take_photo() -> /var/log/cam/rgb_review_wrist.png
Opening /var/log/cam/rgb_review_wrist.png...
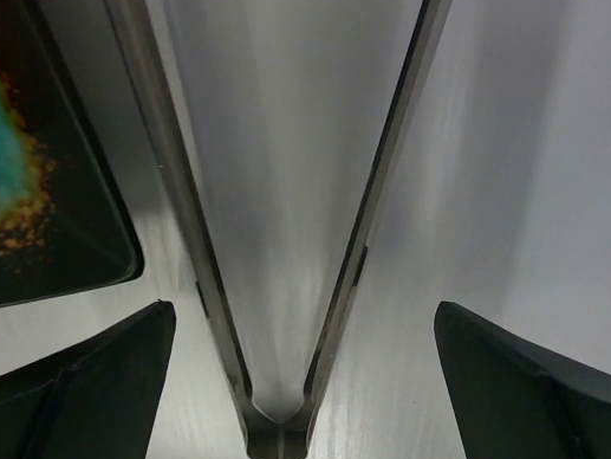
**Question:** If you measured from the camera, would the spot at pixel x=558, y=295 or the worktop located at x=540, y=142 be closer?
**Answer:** the worktop located at x=540, y=142

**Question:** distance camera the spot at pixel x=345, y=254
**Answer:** 151mm

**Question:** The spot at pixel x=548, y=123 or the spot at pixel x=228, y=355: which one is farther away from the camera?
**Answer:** the spot at pixel x=228, y=355

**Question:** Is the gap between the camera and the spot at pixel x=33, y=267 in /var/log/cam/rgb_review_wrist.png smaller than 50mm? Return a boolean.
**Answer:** false

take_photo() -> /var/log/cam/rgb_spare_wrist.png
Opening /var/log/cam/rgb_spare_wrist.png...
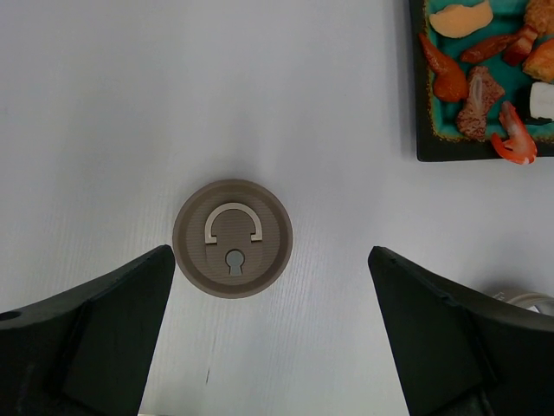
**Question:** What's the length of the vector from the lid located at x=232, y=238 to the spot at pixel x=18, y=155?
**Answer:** 212mm

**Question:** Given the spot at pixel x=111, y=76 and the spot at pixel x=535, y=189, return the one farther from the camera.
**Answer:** the spot at pixel x=535, y=189

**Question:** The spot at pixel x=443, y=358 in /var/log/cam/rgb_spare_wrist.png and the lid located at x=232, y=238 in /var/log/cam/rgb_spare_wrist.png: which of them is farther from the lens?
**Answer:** the lid located at x=232, y=238 in /var/log/cam/rgb_spare_wrist.png

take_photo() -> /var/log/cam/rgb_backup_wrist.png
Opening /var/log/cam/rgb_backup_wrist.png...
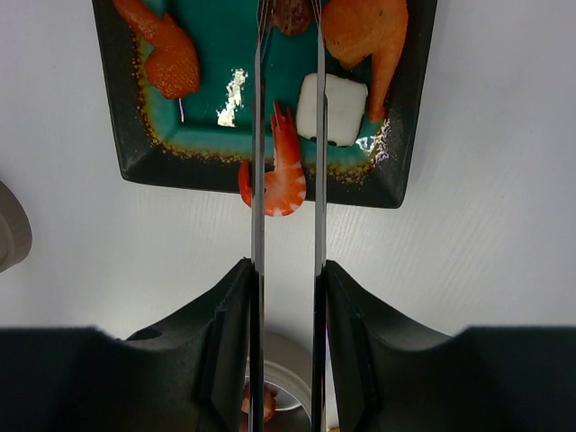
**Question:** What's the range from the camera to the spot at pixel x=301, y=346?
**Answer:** 337mm

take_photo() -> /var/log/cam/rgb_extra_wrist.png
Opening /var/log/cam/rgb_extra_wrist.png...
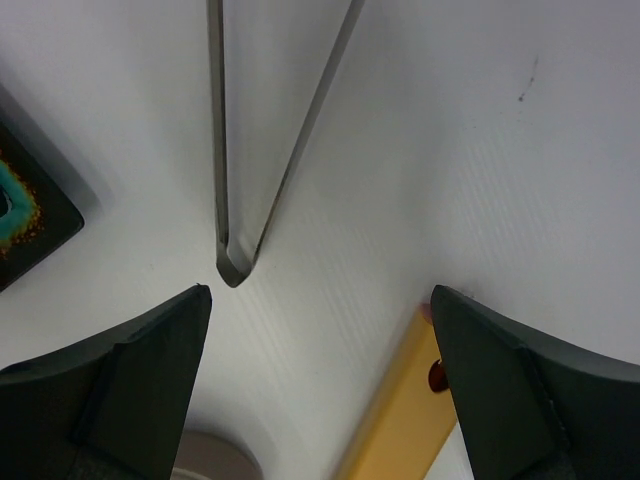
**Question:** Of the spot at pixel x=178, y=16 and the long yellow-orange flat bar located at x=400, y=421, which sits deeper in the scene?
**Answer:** the long yellow-orange flat bar located at x=400, y=421

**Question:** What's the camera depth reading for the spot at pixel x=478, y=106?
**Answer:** 219mm

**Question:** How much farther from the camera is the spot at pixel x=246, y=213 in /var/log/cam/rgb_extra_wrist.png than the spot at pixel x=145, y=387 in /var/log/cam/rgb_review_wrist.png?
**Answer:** 124mm

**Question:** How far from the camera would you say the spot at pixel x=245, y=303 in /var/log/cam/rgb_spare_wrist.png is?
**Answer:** 343mm

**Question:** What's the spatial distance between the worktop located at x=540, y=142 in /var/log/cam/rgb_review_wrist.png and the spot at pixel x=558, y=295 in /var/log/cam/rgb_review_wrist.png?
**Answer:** 56mm

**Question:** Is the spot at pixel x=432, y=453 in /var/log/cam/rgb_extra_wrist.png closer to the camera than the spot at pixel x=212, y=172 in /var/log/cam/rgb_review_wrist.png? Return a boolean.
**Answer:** false

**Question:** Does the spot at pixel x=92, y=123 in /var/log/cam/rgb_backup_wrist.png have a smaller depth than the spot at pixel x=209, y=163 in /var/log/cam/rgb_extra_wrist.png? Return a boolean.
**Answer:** false

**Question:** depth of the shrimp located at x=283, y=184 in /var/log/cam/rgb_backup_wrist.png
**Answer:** 237mm

